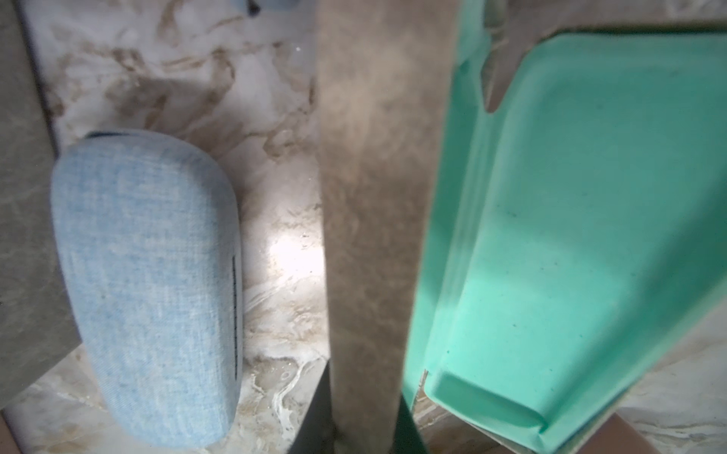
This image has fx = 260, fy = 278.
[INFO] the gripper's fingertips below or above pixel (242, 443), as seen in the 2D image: above
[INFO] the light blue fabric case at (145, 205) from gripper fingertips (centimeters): 9.2
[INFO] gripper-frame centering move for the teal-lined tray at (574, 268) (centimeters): right by 9.3, up by 2.3
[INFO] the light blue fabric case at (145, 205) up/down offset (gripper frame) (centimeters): up by 5.6
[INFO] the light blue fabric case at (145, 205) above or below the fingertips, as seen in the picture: above
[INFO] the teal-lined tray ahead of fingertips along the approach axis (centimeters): 3.0
